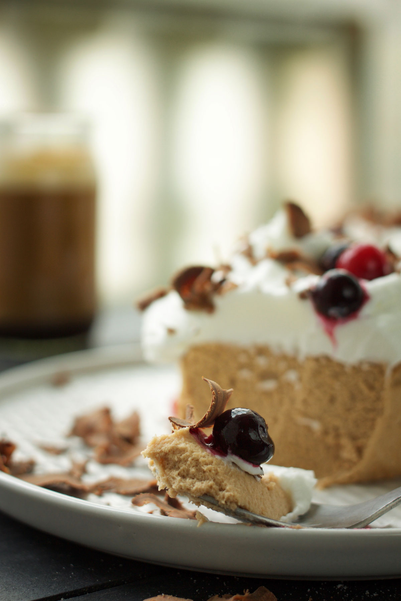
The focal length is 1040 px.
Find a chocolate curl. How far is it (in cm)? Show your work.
Location: (164, 506)
Edges: (134, 496), (195, 517)
Span in pixels = √((195 − 134)² + (517 − 496)²) = 65 px
Physical span ≈ 1.8 cm
Distance = focal length × physical span / span in pixels = 1040 × 1.8 / 65 = 28.8 cm
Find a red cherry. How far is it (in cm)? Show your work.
Location: (364, 261)
Edges: (338, 257), (389, 266)
Span in pixels = √((389 − 338)² + (266 − 257)²) = 52 px
Physical span ≈ 1.9 cm
Distance = focal length × physical span / span in pixels = 1040 × 1.9 / 52 = 38.0 cm
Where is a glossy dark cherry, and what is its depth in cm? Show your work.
Location: (243, 435)
Edges: (216, 419), (272, 453)
Span in pixels = √((272 − 216)² + (453 − 419)²) = 66 px
Physical span ≈ 1.8 cm
Distance = focal length × physical span / span in pixels = 1040 × 1.8 / 66 = 28.4 cm
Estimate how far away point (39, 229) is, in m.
0.516
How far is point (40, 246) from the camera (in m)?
0.517
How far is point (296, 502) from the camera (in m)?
0.297
